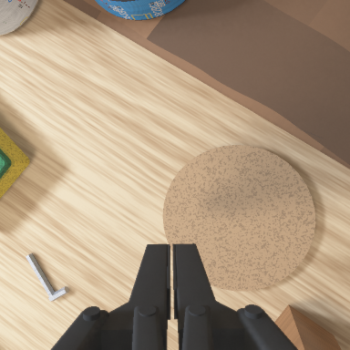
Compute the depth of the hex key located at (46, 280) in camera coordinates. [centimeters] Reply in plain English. The range from the camera to the hex key located at (46, 280) is 22.3 cm.
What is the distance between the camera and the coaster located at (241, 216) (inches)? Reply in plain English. The coaster located at (241, 216) is at a depth of 7.6 in.
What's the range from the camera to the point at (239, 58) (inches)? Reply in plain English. Seen from the camera, the point at (239, 58) lies at a depth of 7.4 in.
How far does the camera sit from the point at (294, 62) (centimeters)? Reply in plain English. The distance between the lens and the point at (294, 62) is 18.3 cm.
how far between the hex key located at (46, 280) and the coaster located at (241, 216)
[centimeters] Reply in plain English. The actual distance between the hex key located at (46, 280) and the coaster located at (241, 216) is close to 14.9 cm.
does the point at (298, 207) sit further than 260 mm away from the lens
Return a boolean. false
